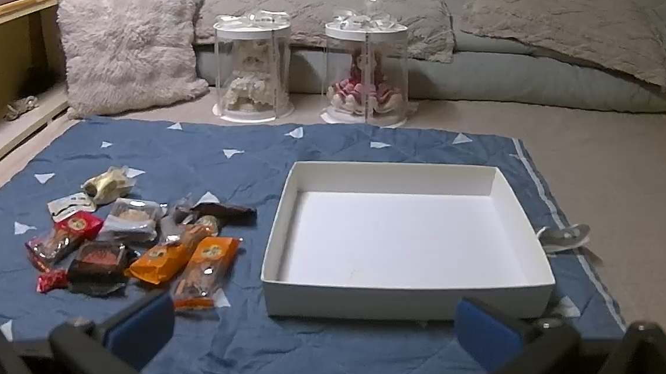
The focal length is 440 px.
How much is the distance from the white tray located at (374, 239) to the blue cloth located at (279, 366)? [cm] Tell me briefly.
It's about 23.1 centimeters.
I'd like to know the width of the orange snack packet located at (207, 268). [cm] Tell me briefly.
Probably around 4.7 centimeters.
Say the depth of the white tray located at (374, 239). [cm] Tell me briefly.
57.3 centimeters or so.
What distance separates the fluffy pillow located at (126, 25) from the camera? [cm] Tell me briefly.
The fluffy pillow located at (126, 25) sits about 89.9 centimeters away.
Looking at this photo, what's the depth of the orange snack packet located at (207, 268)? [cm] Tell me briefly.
49.5 centimeters from the camera.
